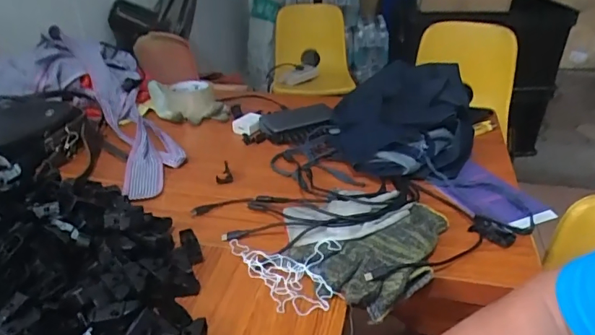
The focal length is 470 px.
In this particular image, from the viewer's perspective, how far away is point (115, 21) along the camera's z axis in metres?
1.551

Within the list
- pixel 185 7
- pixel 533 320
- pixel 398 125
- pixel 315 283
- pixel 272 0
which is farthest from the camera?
pixel 272 0

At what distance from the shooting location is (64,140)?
28.81 inches

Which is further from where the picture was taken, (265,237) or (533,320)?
(265,237)

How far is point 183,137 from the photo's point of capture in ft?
2.595

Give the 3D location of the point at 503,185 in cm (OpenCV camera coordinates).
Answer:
(28.6, 2.6, 65.4)

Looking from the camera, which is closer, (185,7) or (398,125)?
(398,125)

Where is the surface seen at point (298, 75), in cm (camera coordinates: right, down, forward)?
(0.5, -39.7, 203.4)

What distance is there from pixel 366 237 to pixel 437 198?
14.8 centimetres

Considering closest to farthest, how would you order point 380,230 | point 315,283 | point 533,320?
point 533,320
point 315,283
point 380,230

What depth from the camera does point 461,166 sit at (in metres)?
0.710

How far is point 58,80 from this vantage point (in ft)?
2.894

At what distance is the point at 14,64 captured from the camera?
2.933 feet

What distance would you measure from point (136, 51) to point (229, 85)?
1.358 feet

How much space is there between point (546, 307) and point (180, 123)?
26.43 inches

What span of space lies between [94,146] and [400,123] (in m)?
0.494

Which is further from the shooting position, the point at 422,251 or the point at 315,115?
the point at 315,115

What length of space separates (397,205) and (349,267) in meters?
0.130

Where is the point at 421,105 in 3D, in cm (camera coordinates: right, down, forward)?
(21.2, -10.6, 80.8)

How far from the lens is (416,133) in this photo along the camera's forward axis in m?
0.722

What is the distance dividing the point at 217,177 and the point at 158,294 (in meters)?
0.236

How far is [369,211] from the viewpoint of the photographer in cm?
57.0

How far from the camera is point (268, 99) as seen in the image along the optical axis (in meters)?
0.888
